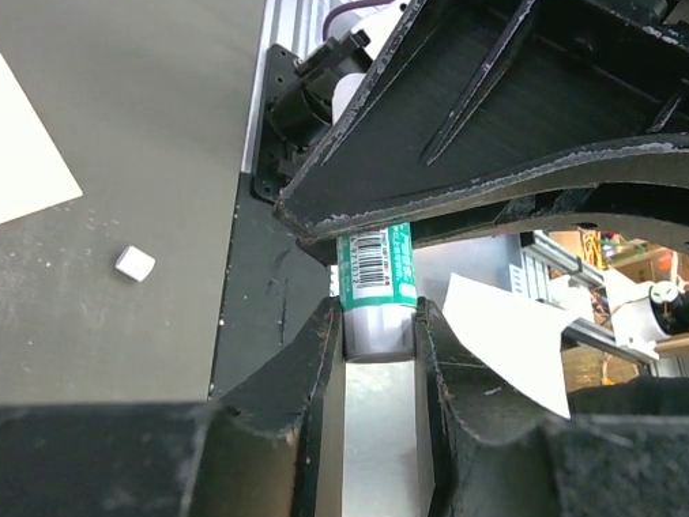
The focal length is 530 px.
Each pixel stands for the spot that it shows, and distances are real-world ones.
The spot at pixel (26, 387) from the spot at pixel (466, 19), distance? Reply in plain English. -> The Euclidean distance from the spot at pixel (26, 387) to the spot at pixel (466, 19) measures 34.9 centimetres.
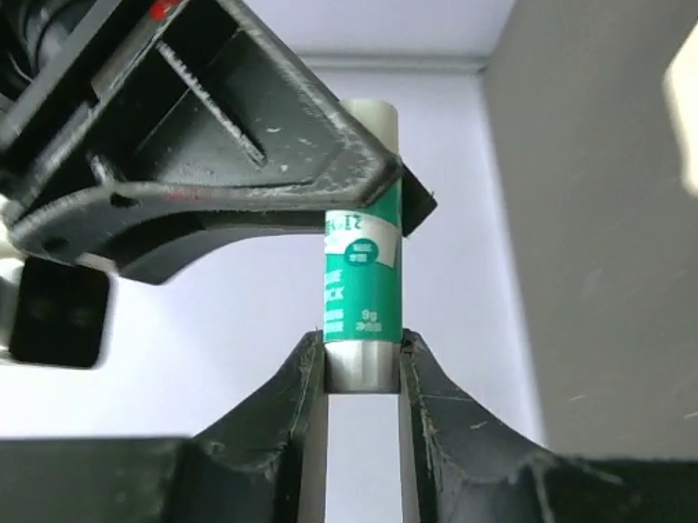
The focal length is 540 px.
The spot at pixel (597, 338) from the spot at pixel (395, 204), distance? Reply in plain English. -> The Euclidean distance from the spot at pixel (597, 338) to the spot at pixel (395, 204) measures 51.3 centimetres.
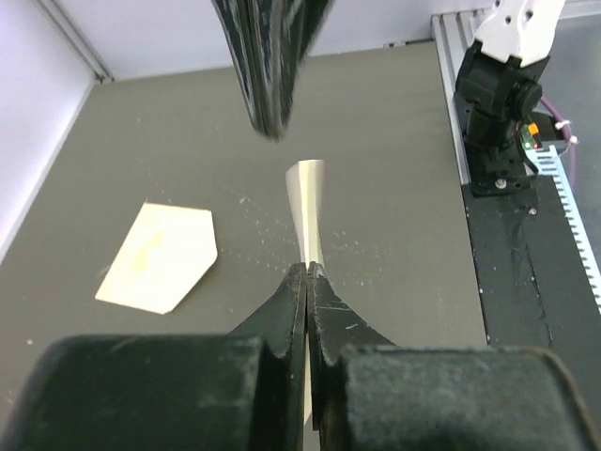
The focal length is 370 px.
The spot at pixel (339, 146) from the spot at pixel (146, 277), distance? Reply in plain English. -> The Euclidean distance from the spot at pixel (339, 146) to the spot at pixel (146, 277) measures 34.5 centimetres.
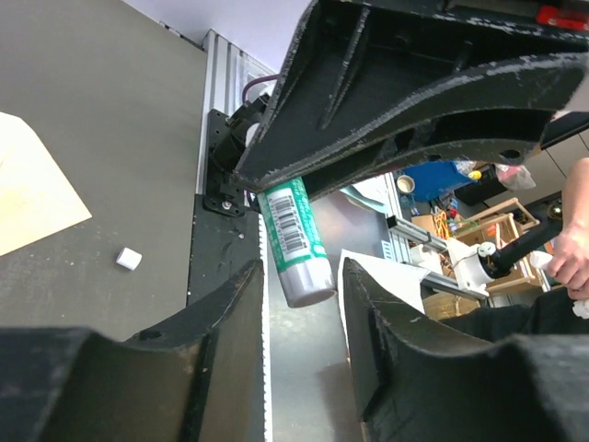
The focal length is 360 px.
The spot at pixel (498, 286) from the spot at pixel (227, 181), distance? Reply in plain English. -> The Euclidean distance from the spot at pixel (498, 286) to the spot at pixel (227, 181) measures 284.8 centimetres.
